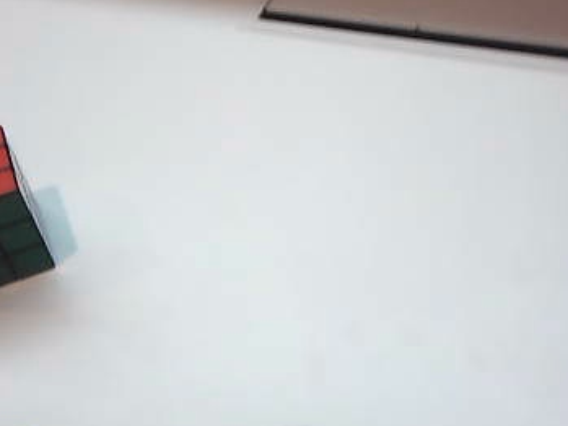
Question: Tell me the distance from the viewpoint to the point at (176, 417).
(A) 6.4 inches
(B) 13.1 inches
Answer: (B) 13.1 inches

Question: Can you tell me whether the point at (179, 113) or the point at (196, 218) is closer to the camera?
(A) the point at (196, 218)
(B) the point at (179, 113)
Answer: (A) the point at (196, 218)

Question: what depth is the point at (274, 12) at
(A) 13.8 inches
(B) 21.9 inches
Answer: (B) 21.9 inches

